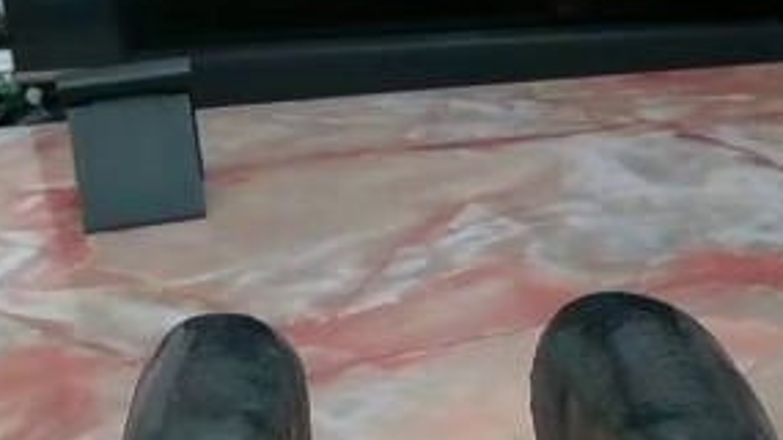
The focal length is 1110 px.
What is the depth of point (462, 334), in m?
0.438
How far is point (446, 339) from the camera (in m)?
0.437
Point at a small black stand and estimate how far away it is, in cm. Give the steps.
Position in the image: (133, 119)
Endpoints: (122, 67), (144, 222)
Apparent span = √((144 − 122)² + (222 − 67)²) = 157 px
True span ≈ 8.3 cm
Depth = focal length × true span ÷ apparent span = 1110 × 8.3 ÷ 157 = 58.7 cm
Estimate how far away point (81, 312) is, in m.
0.490
